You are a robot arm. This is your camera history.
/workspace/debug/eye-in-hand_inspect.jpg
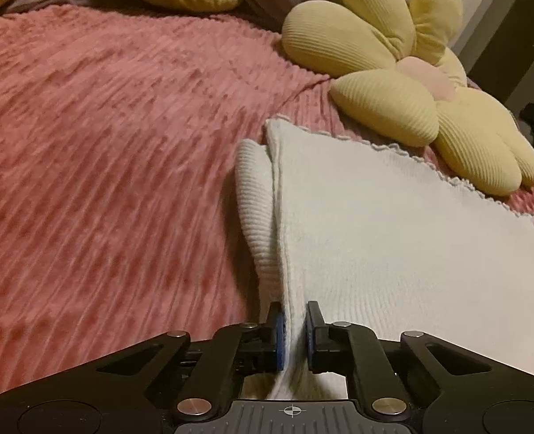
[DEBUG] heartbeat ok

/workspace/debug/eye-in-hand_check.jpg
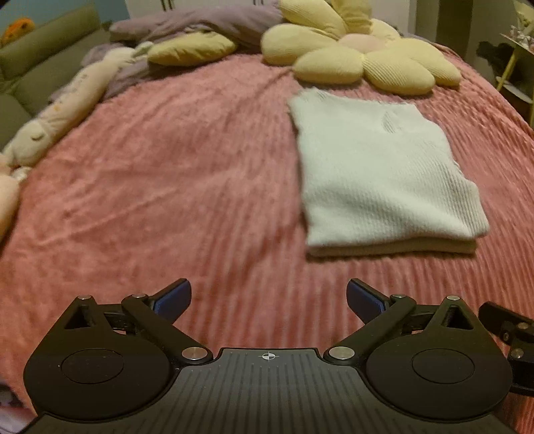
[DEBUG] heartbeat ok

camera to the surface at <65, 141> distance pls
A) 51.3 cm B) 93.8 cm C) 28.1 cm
A)

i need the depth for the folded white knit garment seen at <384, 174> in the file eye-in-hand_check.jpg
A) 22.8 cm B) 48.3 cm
A)

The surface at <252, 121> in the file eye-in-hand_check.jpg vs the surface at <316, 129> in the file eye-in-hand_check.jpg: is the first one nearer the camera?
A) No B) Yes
A)

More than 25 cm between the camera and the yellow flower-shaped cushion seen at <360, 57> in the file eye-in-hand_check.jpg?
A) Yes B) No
A)

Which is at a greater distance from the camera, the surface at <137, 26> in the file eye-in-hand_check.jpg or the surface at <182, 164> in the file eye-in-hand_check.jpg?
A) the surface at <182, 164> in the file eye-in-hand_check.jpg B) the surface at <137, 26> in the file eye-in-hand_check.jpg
B)

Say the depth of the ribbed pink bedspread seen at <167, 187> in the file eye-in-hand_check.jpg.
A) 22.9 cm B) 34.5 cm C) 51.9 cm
B)

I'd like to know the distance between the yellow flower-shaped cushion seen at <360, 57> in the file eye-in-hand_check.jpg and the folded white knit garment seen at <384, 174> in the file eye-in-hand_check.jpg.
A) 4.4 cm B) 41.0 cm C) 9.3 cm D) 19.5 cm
B)

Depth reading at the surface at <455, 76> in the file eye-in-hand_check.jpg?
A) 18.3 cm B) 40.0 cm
B)

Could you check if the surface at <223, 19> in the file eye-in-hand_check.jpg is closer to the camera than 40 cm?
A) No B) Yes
A)

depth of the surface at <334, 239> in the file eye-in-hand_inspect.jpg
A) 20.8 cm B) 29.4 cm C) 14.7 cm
A)

